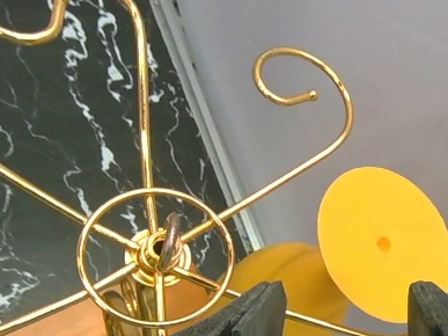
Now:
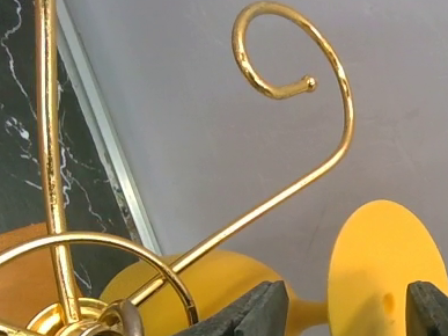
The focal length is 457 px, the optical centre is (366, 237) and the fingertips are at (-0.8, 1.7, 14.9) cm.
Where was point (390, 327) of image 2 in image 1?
[386, 260]
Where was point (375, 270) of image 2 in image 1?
[367, 218]
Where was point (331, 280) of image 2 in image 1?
[321, 233]
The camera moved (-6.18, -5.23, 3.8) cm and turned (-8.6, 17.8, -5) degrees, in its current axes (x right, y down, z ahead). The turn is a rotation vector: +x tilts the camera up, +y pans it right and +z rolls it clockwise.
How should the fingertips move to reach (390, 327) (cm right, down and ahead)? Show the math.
Same point in image 1: (386, 260)
Lens distortion: small
Without the rotation = (386, 260) rotated by (8.6, -17.8, 5) degrees = (242, 186)
Disparity in x = 242 - 390 = -148 px
Pixels from centre = 242 - 366 = -124 px
Depth = (focal length · move right - pixels from centre · move ahead) / disparity = (457 · (-6.18) - (-124) · 3.8) / (-148) = (-2824.26 - (-471.2)) / (-148) = -2353.06 / (-148) = 15.9 cm
Right of the camera = (x - centre x) · depth / focal length = (390 - 366) · 15.9 / 457 = 0.8 cm
Down from the camera = (y - centre y) · depth / focal length = (327 - 237) · 15.9 / 457 = 3.1 cm
From the fingertips = (right, down, depth) - fingertips = (0.8, 3.1, 15.9) - (-0.8, 1.7, 14.9) = (1.6, 1.4, 1.0) cm
Between the fingers? maybe
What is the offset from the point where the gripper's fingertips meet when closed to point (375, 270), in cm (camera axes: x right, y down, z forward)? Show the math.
Same point in image 1: (367, 218)
Lens distortion: small
Without the rotation = (367, 218) rotated by (8.6, -17.8, 5) degrees = (224, 139)
Disparity in x = 224 - 375 = -151 px
Pixels from centre = 224 - 366 = -142 px
Depth = (focal length · move right - pixels from centre · move ahead) / disparity = (457 · (-6.18) - (-142) · 3.8) / (-151) = (-2824.26 - (-539.6)) / (-151) = -2284.66 / (-151) = 15.1 cm
Right of the camera = (x - centre x) · depth / focal length = (375 - 366) · 15.1 / 457 = 0.3 cm
Down from the camera = (y - centre y) · depth / focal length = (270 - 237) · 15.1 / 457 = 1.1 cm
From the fingertips = (right, down, depth) - fingertips = (0.3, 1.1, 15.1) - (-0.8, 1.7, 14.9) = (1.1, -0.6, 0.2) cm
Between the fingers? maybe
